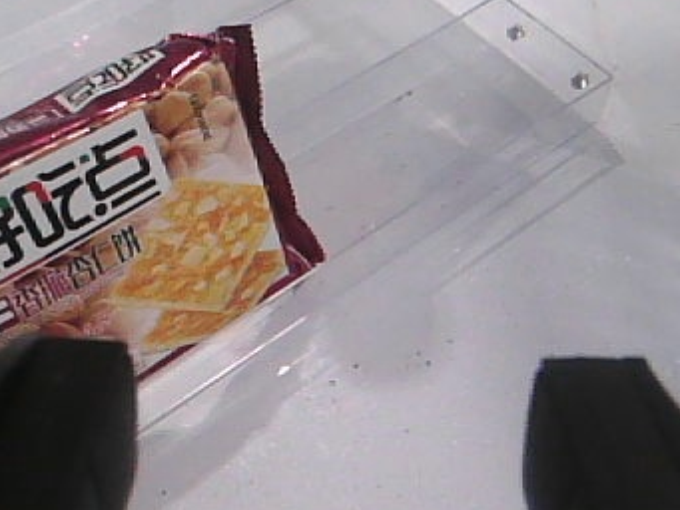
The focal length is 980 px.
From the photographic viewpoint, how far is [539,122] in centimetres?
48.6

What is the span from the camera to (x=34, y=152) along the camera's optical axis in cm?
31.2

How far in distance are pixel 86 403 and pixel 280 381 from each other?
0.305 metres

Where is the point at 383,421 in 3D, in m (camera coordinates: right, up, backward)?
(0.018, -0.066, -0.396)

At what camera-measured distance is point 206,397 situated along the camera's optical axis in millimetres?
402

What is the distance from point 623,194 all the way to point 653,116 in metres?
0.054

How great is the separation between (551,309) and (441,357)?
5.4 centimetres

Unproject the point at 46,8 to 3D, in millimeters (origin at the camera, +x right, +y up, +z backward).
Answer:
(-161, 136, -534)

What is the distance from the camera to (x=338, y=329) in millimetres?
419

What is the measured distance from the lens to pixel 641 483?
0.090 metres

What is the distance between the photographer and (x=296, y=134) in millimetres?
483

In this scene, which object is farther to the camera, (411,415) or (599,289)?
(599,289)

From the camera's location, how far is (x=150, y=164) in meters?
0.338

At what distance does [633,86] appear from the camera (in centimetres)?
50.0

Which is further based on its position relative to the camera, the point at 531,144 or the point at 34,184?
the point at 531,144

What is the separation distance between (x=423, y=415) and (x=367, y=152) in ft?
0.460

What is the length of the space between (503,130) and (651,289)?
0.355 feet

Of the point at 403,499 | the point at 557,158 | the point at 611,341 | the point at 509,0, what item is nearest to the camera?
the point at 403,499

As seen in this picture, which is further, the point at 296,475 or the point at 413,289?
the point at 413,289

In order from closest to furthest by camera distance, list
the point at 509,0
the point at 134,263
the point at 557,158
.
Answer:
the point at 134,263
the point at 557,158
the point at 509,0

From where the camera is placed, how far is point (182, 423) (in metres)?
0.397

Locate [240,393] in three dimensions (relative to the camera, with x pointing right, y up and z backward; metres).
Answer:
(-0.041, -0.056, -0.403)

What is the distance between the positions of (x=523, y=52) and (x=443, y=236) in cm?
12.9
